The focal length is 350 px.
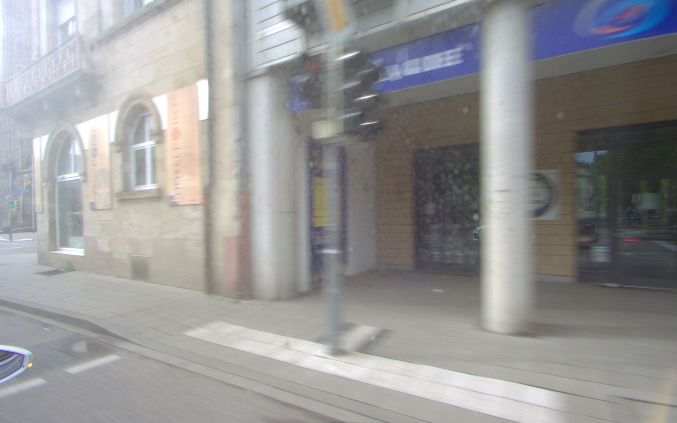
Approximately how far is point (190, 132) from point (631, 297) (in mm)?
8382

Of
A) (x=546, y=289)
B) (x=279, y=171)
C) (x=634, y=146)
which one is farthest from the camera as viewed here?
(x=634, y=146)

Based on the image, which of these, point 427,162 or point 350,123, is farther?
point 427,162

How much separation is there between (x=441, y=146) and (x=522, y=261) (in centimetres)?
470

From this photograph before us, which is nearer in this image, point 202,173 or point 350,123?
point 350,123

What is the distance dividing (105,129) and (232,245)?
518cm

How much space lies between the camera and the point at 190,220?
677 cm

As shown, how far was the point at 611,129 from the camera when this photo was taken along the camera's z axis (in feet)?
22.7

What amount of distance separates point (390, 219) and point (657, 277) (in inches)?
233

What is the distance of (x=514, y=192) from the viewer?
412cm

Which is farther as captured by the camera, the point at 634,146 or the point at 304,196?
the point at 634,146

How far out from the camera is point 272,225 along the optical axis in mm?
6048

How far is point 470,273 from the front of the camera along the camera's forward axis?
8303 mm

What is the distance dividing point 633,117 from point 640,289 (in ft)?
10.1

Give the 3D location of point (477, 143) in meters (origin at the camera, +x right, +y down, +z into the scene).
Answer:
(3.17, -1.65, 7.92)

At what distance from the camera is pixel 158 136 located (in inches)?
285

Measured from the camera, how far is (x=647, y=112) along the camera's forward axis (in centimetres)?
631

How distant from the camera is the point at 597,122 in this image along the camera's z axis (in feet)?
21.9

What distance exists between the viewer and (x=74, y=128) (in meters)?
9.39

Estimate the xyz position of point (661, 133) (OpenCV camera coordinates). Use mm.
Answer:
(6669, -1670, 7156)

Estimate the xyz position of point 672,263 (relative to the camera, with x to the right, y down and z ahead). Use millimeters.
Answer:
(9379, 1225, 9746)

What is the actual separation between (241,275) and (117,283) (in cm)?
353

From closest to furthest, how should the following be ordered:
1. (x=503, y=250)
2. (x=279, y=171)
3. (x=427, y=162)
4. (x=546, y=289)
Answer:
1. (x=503, y=250)
2. (x=279, y=171)
3. (x=546, y=289)
4. (x=427, y=162)
